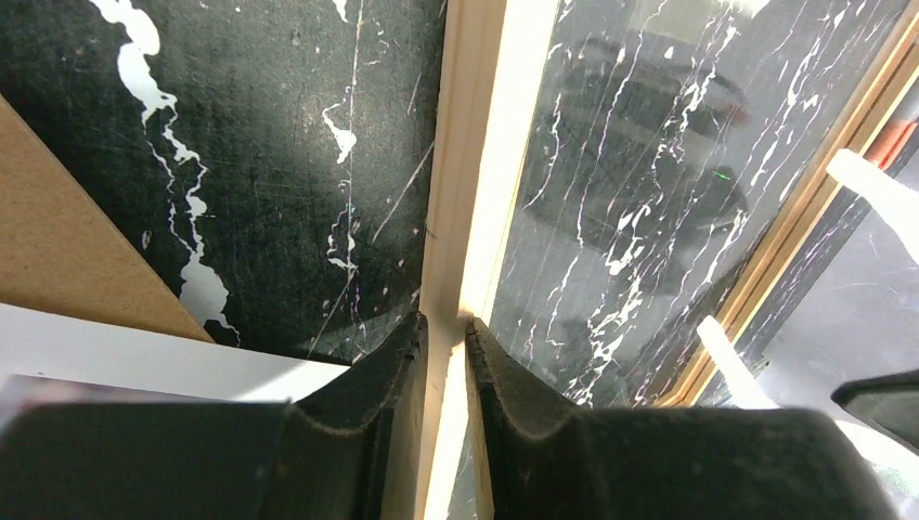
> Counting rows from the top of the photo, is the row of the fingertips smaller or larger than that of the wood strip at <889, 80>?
The row number is larger for the fingertips.
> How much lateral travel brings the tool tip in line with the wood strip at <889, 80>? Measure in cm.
Maybe 29 cm to the right.
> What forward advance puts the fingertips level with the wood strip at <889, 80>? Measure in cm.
20 cm along the approach axis.
